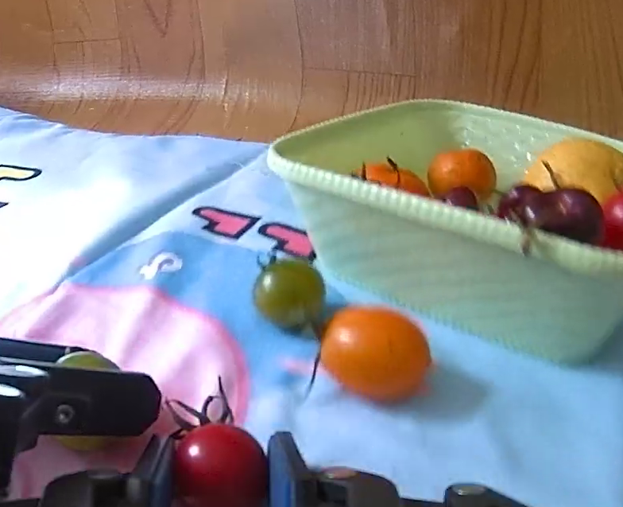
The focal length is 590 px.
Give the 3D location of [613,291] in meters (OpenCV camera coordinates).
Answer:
(0.099, 0.010, 0.176)

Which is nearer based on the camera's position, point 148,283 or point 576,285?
point 576,285

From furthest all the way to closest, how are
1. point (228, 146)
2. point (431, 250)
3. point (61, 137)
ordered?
point (61, 137)
point (228, 146)
point (431, 250)

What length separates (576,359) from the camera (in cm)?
20.3

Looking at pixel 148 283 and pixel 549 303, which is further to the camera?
pixel 148 283

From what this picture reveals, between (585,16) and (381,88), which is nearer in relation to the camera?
(585,16)

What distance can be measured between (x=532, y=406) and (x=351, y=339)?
2.61 inches

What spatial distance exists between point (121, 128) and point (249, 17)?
14.5cm

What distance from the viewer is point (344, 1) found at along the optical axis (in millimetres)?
404

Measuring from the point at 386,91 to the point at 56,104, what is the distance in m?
0.319

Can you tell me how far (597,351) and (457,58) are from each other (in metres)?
0.253

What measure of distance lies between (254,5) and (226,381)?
33.4 centimetres

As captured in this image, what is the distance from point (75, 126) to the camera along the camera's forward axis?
0.493 metres

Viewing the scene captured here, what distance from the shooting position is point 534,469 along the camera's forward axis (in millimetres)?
160

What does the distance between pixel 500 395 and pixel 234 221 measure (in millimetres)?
171

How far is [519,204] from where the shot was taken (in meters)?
0.200

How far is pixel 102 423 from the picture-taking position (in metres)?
0.141

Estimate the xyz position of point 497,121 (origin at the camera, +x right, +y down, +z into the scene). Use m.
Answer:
(0.112, -0.079, 0.338)

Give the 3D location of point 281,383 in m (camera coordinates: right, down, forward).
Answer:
(-0.010, 0.043, 0.196)

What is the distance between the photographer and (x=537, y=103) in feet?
1.266

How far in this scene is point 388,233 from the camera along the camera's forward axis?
0.711ft

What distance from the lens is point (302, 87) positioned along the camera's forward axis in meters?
0.451

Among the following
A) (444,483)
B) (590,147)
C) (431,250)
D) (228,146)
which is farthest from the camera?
(228,146)
